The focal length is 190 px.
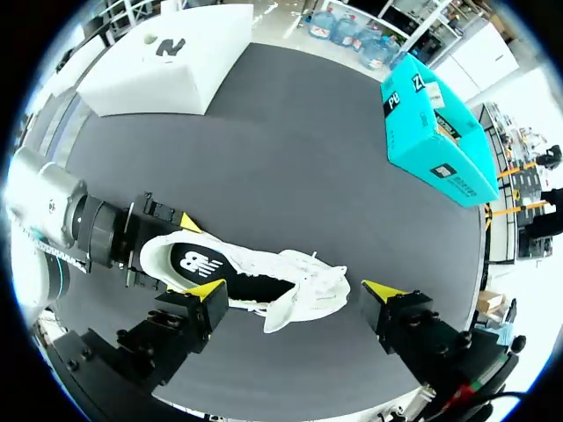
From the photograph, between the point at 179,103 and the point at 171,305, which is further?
the point at 179,103

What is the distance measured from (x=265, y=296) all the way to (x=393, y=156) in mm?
371

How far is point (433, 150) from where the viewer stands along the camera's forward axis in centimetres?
26.9

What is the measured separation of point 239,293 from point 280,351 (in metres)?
0.15

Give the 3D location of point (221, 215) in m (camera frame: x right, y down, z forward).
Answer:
(-0.118, -0.001, 0.280)

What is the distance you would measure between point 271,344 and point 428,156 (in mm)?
472

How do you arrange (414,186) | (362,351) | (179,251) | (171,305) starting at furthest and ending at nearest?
(414,186)
(362,351)
(179,251)
(171,305)

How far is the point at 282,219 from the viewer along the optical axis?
0.30 meters

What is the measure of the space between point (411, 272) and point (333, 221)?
0.761 feet

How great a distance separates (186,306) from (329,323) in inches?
11.91

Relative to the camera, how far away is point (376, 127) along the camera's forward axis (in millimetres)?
375

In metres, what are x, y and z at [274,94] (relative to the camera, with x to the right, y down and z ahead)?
(-0.044, -0.257, 0.327)

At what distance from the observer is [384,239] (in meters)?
0.34

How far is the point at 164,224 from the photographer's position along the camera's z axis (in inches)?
10.05

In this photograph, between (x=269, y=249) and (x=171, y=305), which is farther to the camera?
(x=269, y=249)

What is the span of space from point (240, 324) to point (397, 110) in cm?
55.0

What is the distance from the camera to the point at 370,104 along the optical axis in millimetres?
385

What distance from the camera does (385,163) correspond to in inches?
14.37

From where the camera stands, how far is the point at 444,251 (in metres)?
0.39

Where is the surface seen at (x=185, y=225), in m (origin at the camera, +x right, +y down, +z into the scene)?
(-0.154, 0.013, 0.227)

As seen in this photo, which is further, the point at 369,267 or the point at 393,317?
the point at 369,267

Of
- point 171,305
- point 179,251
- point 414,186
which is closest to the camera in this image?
point 171,305

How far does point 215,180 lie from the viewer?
11.17 inches
